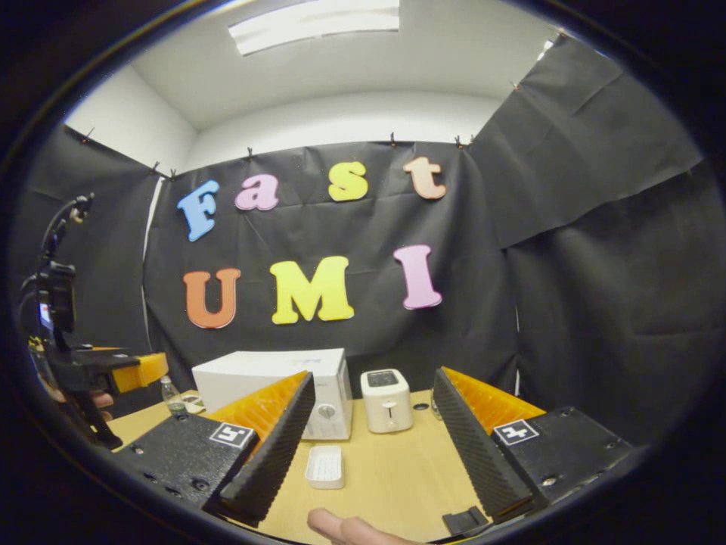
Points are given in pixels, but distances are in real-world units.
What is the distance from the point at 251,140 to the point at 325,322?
1695 millimetres

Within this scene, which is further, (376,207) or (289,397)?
(376,207)

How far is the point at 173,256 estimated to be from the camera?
965 mm

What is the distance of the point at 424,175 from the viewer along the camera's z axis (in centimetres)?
116.5

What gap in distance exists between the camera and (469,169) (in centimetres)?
116.6

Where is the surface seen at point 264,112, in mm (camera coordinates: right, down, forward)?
(-897, -1655, 1623)

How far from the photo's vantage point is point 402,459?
0.396m

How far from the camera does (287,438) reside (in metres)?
0.084

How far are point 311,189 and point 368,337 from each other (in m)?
0.852

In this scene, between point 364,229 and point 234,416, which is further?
point 364,229

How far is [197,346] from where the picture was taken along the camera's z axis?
0.914 metres

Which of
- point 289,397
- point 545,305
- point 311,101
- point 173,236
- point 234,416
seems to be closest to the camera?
point 234,416

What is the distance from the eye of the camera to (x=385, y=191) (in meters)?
1.149

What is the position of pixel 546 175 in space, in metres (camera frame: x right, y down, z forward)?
(0.692, -0.421, 0.659)

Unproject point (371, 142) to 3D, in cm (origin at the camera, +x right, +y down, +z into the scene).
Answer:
(4.9, -85.5, 123.3)

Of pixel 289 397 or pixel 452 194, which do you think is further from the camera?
pixel 452 194

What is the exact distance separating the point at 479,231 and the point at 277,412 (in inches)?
46.69

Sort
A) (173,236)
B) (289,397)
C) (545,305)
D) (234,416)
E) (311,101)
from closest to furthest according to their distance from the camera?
1. (234,416)
2. (289,397)
3. (545,305)
4. (173,236)
5. (311,101)

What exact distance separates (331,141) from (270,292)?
1.054 m

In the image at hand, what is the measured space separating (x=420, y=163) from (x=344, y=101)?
3.790 feet

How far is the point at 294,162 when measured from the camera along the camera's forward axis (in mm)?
1189

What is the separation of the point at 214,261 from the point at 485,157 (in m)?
1.510

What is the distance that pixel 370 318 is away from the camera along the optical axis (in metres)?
1.013
